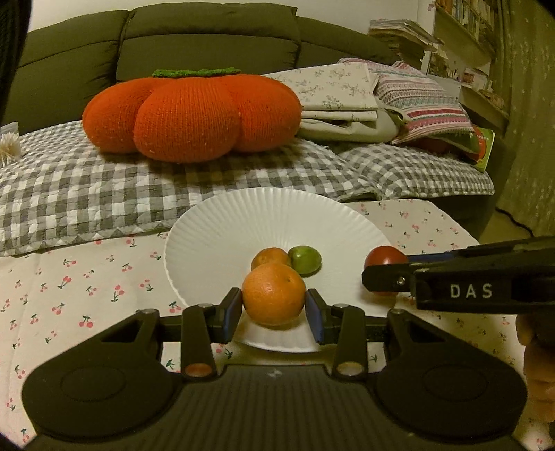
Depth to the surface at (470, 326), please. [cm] around 20.6 cm
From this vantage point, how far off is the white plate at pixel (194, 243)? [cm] around 23.1 cm
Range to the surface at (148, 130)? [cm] around 24.4 cm
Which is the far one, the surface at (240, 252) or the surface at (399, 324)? the surface at (240, 252)
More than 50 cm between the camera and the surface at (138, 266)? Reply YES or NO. NO
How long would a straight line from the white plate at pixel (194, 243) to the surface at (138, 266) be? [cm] around 6.6 cm
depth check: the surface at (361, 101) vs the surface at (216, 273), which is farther the surface at (361, 101)
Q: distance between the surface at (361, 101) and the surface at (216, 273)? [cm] around 48.9 cm
